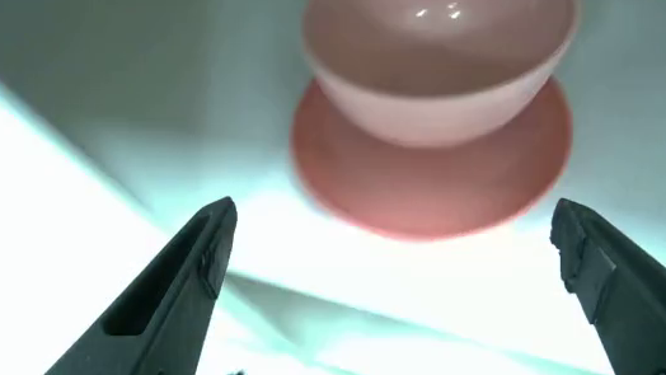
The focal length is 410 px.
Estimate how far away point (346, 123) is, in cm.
24.9
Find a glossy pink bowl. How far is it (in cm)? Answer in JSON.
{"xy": [434, 61], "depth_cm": 26.2}
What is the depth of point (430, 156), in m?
0.228
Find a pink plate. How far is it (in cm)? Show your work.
Location: (413, 193)
Endpoints: (295, 162), (566, 159)
Apparent span = √((566 − 295)² + (162 − 159)²) = 271 px
True span ≈ 14.8 cm
Distance from the camera = focal length × true span / apparent span = 410 × 14.8 / 271 = 22.4 cm
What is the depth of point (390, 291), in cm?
21.6
